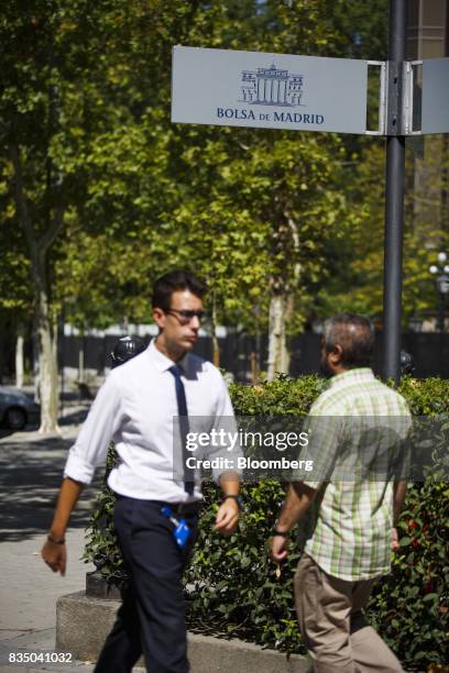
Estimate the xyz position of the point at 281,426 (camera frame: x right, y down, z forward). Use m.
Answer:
(0.27, 0.43, 11.39)

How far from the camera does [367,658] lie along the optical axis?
8.92m

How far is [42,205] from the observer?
51609 millimetres

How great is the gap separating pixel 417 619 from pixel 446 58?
3289 mm

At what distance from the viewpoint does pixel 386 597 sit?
10.9m

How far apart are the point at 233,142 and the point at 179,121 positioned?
34.4 meters

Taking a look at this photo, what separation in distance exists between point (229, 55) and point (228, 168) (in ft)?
107

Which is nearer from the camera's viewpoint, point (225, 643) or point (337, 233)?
point (225, 643)

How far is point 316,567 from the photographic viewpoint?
8.69m

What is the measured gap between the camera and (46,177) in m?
52.0

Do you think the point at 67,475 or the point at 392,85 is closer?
the point at 67,475

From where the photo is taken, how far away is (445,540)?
1066cm

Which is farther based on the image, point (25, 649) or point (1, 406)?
point (1, 406)

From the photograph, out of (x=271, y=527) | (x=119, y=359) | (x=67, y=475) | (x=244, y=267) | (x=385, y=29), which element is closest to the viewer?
(x=67, y=475)

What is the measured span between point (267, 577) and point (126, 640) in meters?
2.46

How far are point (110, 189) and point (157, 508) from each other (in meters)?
40.3

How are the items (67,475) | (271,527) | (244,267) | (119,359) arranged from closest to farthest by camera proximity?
(67,475)
(271,527)
(119,359)
(244,267)

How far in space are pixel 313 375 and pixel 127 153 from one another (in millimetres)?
36260

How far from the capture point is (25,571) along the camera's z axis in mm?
18220

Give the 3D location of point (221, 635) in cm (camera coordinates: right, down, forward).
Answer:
(-1, 148, 1184)

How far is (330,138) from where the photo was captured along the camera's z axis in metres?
47.3

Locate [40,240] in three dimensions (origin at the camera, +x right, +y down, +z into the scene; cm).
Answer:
(-399, -208, 5184)

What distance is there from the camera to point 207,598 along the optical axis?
469 inches
